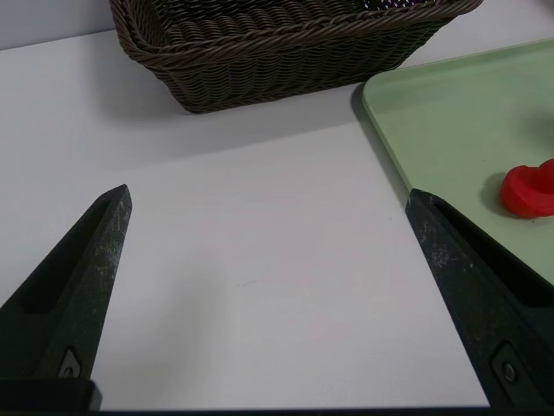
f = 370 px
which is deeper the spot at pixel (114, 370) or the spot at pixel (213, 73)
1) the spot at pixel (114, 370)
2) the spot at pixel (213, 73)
2) the spot at pixel (213, 73)
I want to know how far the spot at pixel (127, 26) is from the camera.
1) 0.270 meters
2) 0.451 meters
1) 0.270 meters
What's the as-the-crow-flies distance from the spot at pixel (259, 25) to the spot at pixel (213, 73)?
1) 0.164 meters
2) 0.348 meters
1) 0.164 meters
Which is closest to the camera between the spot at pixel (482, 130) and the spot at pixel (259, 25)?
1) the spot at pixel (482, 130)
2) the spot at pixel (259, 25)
1) the spot at pixel (482, 130)
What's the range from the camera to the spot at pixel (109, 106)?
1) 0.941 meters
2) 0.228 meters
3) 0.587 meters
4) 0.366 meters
4) 0.366 meters
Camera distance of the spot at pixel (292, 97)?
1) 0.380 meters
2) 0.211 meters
1) 0.380 meters
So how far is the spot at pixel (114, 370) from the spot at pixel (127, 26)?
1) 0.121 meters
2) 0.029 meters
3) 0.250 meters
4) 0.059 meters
3) 0.250 meters
